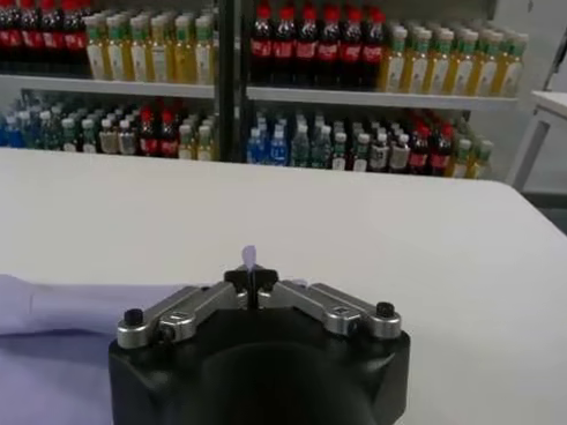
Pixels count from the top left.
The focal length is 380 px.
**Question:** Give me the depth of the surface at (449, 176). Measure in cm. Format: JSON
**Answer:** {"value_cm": 142.7}

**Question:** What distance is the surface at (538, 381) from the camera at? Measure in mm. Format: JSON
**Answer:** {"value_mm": 273}

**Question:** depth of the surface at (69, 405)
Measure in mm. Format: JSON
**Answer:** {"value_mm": 223}

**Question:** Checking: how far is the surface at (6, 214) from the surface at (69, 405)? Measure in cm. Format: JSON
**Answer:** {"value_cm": 26.6}

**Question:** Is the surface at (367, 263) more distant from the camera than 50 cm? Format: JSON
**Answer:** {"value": false}

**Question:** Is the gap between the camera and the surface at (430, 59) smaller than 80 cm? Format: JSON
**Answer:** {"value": false}

